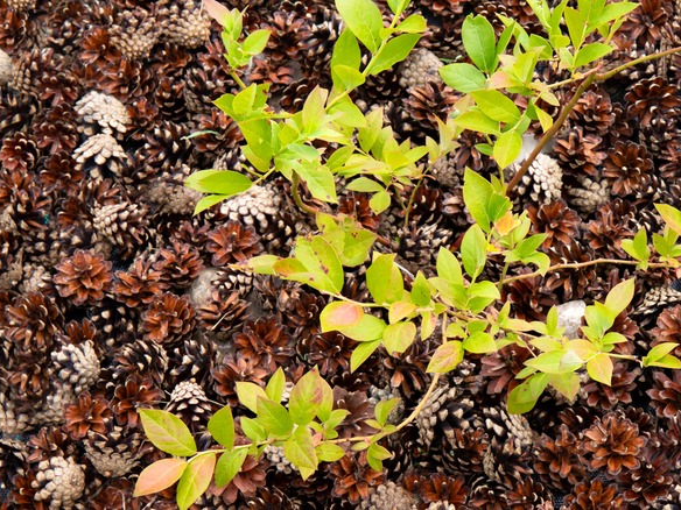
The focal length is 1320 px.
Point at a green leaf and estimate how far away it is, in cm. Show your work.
Location: (218, 182)
Edges: (183, 181), (252, 183)
Apparent size = √((252 - 183)² + (183 - 181)²) = 69 px
Real size ≈ 4.4 cm
Depth = focal length · real size / apparent size = 1320 · 4.4 / 69 = 84.2 cm
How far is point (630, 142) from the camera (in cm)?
105.2
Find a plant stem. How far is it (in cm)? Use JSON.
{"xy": [602, 78], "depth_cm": 92.3}
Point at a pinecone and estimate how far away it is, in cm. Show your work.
Location: (113, 452)
Edges: (85, 452), (142, 452)
Apparent size = 142 - 85 = 57 px
Real size ≈ 4.1 cm
Depth = focal length · real size / apparent size = 1320 · 4.1 / 57 = 94.9 cm
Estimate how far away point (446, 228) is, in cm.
103.8
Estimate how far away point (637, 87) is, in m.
1.068
